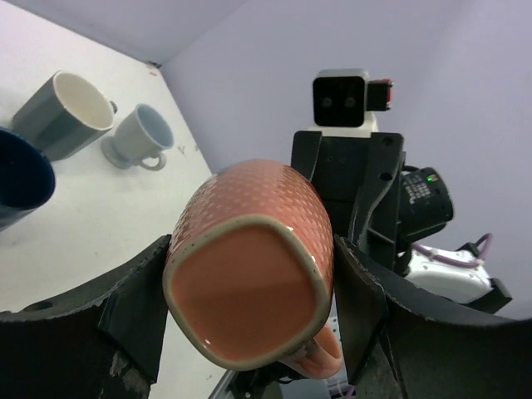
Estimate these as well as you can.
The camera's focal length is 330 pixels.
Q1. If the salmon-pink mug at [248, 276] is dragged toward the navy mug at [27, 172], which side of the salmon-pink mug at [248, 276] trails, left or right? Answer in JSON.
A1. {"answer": "right"}

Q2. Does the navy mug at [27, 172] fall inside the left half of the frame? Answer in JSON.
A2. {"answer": "yes"}

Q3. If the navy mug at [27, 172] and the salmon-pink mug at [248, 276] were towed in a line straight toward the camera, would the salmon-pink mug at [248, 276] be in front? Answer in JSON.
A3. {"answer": "yes"}

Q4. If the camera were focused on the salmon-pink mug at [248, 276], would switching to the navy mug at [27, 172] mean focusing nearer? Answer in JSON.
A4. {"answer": "no"}

